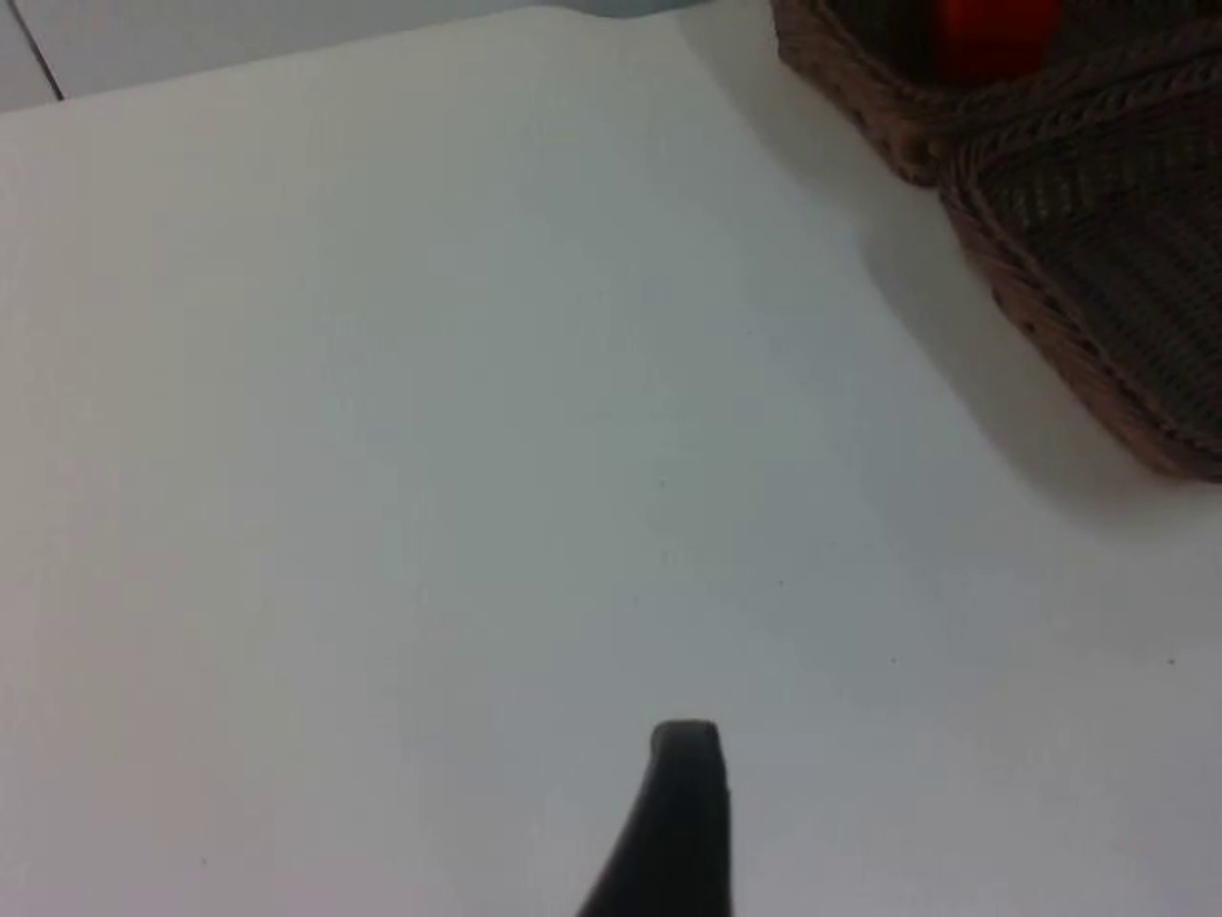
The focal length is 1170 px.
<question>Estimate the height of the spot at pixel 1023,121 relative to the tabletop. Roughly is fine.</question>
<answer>about 0.07 metres</answer>
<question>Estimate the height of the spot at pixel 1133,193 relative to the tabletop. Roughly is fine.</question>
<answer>about 0.02 metres</answer>
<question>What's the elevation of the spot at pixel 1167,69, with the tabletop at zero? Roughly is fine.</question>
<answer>about 0.07 metres</answer>
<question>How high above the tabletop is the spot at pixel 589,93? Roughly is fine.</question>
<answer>about 0.00 metres</answer>
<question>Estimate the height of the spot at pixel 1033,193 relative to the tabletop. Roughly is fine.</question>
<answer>about 0.04 metres</answer>
